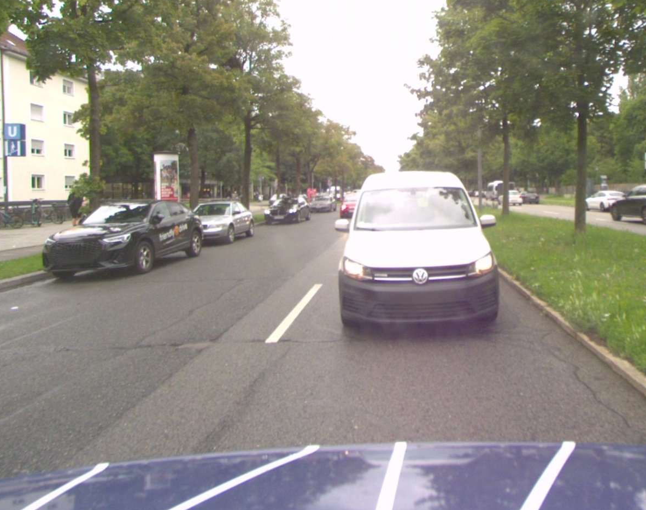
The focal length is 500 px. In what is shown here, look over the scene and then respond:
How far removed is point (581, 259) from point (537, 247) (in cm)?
200

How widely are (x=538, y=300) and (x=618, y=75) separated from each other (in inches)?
262

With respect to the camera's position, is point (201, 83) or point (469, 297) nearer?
point (469, 297)

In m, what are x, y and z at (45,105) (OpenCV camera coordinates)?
(-22.99, -12.83, 45.16)

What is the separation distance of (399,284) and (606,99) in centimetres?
931

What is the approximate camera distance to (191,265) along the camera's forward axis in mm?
13048

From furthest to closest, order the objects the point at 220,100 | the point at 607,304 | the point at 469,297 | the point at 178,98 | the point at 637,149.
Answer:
the point at 637,149 → the point at 220,100 → the point at 178,98 → the point at 607,304 → the point at 469,297

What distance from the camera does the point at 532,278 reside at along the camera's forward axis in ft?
24.1

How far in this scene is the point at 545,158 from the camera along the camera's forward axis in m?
65.8

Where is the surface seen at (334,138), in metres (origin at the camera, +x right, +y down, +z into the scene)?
(1.34, -11.42, 48.30)

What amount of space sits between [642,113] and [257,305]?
80.0m

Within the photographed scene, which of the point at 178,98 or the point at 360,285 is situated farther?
the point at 178,98

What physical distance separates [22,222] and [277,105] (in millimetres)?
12056

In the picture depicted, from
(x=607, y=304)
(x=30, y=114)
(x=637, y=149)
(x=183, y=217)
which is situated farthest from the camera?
(x=637, y=149)

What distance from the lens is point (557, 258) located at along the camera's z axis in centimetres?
906

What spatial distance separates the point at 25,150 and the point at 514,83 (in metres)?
22.1

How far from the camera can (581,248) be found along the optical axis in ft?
32.7

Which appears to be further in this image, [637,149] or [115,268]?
[637,149]

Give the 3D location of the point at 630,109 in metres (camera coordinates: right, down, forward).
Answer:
(47.58, -22.12, 68.28)

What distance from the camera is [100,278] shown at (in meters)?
11.8

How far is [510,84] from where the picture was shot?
11381mm

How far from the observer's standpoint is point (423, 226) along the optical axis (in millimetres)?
6713

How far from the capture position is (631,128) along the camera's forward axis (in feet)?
227
